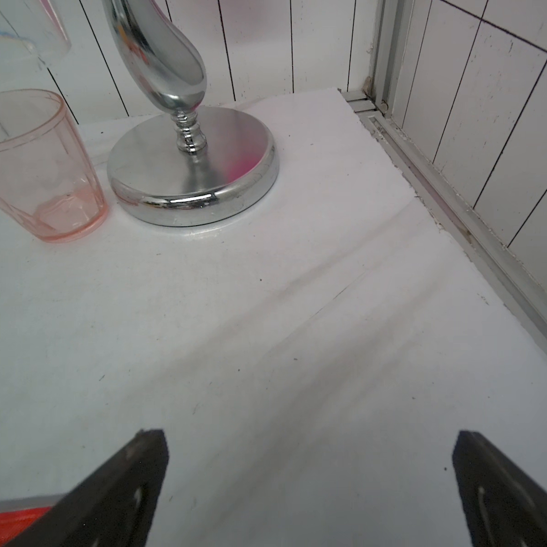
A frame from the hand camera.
Query: sideways offset the pink cup at pixel x=34, y=147 vs gripper
Tell me briefly.
Result: 18.0 cm to the left.
Query: If the hand keeps moving straight where it points, how far until the fingertips are level with the pink cup at pixel x=34, y=147? Tell me briefly.
Result: I'd say 14.5 cm.
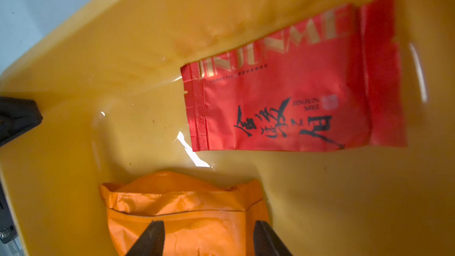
Query: sideways offset the red tea bag at pixel x=304, y=90 vs gripper
Tell me briefly.
Result: 4.1 cm to the right.
Query: If the hand keeps moving straight where it points, how far until the fingertips are level with the red tea bag at pixel x=304, y=90? Tell me briefly.
Result: I'd say 1.7 cm.
